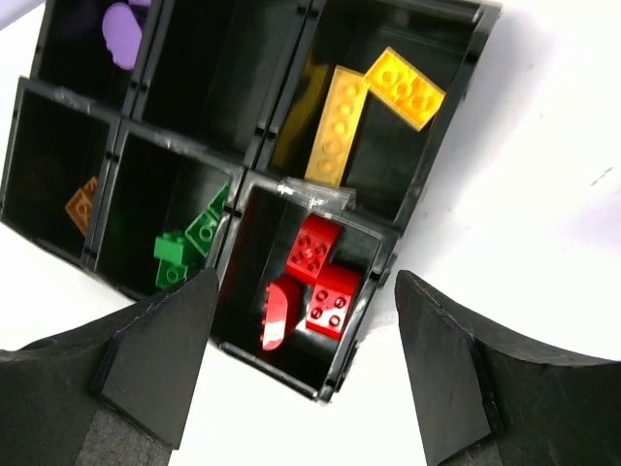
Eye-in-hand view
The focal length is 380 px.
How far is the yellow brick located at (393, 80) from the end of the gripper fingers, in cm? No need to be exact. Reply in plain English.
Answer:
The straight-line distance between the gripper tips and the yellow brick located at (393, 80) is 22 cm.
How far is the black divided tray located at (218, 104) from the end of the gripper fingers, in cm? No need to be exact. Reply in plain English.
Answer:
The straight-line distance between the gripper tips and the black divided tray located at (218, 104) is 28 cm.
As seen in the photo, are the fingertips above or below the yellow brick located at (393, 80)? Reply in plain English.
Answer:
In the photo, the fingertips are below the yellow brick located at (393, 80).
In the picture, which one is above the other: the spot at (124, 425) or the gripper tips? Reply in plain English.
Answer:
The gripper tips appear above the spot at (124, 425) in the picture.
